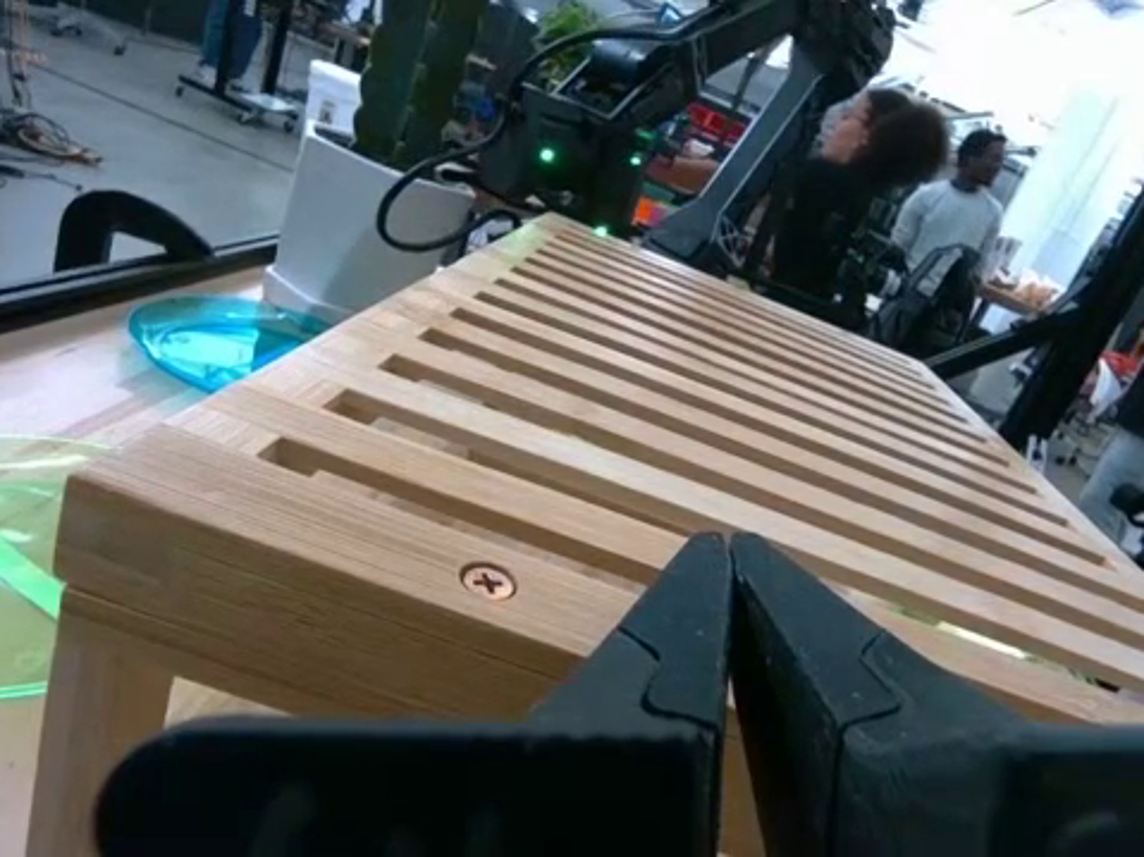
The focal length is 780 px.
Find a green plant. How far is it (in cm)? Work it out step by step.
Location: (402, 94)
Opposite edges: (369, 60), (458, 88)
Size in the image = sqrt((458 - 369)^2 + (88 - 60)^2) = 93 px
True size ≈ 6.7 cm
Depth = focal length * true size / size in the image = 780 * 6.7 / 93 = 56.2 cm
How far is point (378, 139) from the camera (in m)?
0.608
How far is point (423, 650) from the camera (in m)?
0.109
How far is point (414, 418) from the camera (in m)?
0.161
